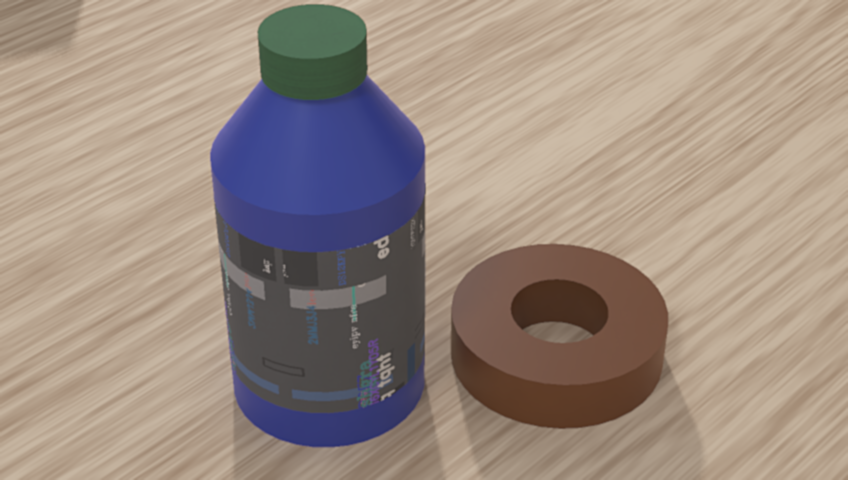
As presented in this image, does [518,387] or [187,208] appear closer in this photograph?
[518,387]

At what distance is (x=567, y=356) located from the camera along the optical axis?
1.539ft

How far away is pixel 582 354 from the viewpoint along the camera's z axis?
0.470 metres

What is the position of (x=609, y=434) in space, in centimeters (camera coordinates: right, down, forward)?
(5.8, 6.1, 46.9)

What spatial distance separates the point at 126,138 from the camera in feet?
1.966

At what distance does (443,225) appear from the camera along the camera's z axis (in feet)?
1.818

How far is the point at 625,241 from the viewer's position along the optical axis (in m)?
0.547

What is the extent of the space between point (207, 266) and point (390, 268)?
125 mm

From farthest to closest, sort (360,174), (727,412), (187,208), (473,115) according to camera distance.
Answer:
1. (473,115)
2. (187,208)
3. (727,412)
4. (360,174)

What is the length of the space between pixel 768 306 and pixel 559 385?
10.0 centimetres

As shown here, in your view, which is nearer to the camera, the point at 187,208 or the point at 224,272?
the point at 224,272

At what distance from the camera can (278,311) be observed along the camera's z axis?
0.432 m

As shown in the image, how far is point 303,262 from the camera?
419 mm

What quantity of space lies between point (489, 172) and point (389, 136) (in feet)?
0.547

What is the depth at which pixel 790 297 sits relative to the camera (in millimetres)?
522

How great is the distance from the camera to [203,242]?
0.546 metres

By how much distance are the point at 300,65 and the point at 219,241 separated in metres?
0.069

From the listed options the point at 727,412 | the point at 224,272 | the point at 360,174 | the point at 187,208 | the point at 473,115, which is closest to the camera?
the point at 360,174

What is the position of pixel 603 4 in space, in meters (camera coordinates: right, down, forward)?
(0.083, -0.109, 0.688)

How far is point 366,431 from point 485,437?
0.123ft

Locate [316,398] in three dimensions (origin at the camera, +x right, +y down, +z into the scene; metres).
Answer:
(-0.032, 0.048, 0.451)

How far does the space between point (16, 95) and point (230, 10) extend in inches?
4.32

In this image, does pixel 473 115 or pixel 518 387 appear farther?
pixel 473 115
